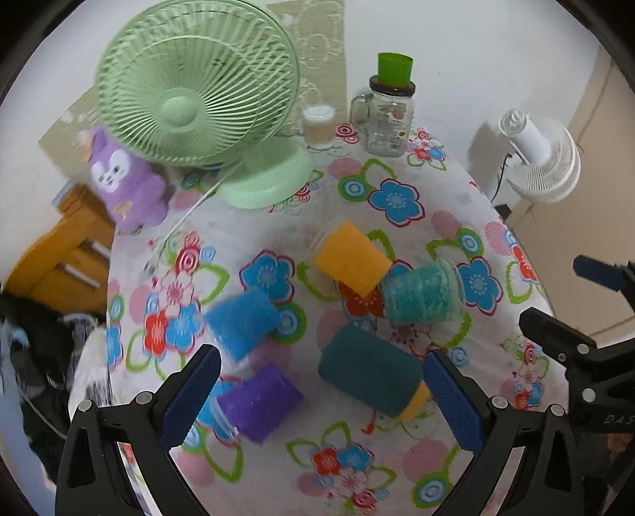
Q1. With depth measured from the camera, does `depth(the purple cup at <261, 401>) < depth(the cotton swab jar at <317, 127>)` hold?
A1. yes

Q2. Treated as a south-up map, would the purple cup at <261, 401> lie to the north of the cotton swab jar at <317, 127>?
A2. yes

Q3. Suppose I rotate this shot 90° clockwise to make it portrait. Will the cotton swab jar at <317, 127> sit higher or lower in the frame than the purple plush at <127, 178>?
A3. lower

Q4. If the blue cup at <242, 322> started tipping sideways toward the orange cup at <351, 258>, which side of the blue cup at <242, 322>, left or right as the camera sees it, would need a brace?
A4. right

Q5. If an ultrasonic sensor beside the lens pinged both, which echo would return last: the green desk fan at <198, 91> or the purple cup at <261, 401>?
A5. the purple cup

